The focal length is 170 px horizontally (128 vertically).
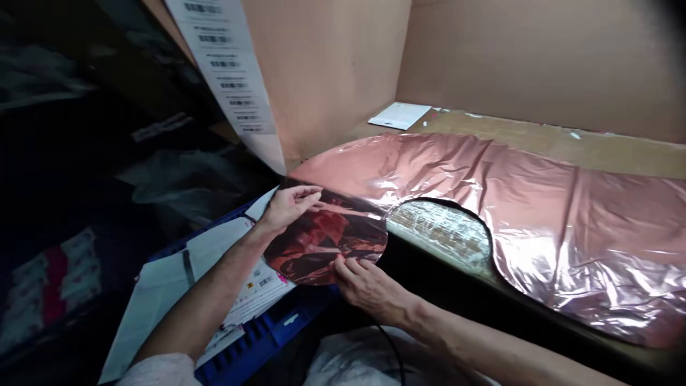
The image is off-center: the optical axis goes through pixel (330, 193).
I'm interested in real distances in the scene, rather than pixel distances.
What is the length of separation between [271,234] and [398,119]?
596mm

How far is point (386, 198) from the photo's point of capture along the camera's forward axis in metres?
0.360

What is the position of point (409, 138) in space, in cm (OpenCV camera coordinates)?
(22.5, -21.0, 48.5)

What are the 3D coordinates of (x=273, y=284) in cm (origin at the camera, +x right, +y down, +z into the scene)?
(-10.5, 21.9, 30.9)

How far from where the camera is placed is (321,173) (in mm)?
439

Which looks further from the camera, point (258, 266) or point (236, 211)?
point (236, 211)

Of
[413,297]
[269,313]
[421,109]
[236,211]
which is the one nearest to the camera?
[413,297]

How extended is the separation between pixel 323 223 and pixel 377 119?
494 millimetres

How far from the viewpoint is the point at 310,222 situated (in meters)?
0.405

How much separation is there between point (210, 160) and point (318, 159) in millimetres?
618

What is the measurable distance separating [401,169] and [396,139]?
0.508ft

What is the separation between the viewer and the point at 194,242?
1.295ft

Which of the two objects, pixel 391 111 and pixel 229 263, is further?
pixel 391 111

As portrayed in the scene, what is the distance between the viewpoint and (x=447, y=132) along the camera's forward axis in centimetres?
48.4

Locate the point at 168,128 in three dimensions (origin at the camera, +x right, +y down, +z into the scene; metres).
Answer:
(-1.406, -0.753, 1.467)

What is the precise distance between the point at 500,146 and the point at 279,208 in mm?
545

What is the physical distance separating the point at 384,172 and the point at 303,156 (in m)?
0.248

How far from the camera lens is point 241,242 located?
23.5 cm

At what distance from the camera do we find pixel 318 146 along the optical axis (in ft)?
1.761

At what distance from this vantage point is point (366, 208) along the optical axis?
13.90 inches

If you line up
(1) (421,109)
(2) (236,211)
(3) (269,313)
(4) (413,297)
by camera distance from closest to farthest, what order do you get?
(4) (413,297), (3) (269,313), (2) (236,211), (1) (421,109)

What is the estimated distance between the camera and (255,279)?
0.317 m

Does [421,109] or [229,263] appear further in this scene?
[421,109]
